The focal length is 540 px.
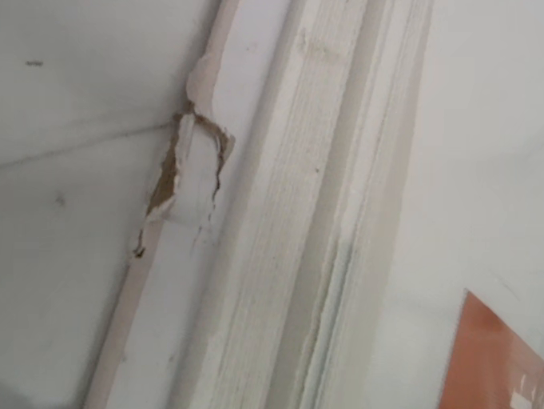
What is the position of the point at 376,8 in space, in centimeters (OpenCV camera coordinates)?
(2.8, -5.1, 14.9)

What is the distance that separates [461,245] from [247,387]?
0.098 meters

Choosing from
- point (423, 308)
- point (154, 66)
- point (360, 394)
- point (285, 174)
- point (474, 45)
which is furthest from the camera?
point (474, 45)

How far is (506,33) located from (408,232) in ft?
0.360

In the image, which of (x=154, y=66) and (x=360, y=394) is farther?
(x=360, y=394)

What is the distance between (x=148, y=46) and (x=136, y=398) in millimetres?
66

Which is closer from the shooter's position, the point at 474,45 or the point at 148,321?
the point at 148,321

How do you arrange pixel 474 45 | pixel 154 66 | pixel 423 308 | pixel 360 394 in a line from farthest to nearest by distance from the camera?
pixel 474 45 → pixel 423 308 → pixel 360 394 → pixel 154 66

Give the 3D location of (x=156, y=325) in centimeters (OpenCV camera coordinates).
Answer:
(-2.4, 2.3, 11.0)

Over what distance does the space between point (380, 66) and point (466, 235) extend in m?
0.073

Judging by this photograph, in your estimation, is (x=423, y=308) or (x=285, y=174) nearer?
(x=285, y=174)

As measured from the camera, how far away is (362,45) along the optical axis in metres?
0.146

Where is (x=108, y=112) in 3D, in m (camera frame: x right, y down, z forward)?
(-0.031, -0.017, 0.099)

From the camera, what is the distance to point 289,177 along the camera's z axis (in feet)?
0.426

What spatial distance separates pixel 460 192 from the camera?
7.43 inches

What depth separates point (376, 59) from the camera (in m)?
0.147

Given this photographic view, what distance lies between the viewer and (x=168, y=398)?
0.370ft

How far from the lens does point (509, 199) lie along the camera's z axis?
0.227 m

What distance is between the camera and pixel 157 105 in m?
0.107

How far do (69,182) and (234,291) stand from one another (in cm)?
4.4

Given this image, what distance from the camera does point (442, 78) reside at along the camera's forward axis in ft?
0.580

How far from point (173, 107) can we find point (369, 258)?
0.070m

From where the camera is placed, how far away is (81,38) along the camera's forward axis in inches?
3.66
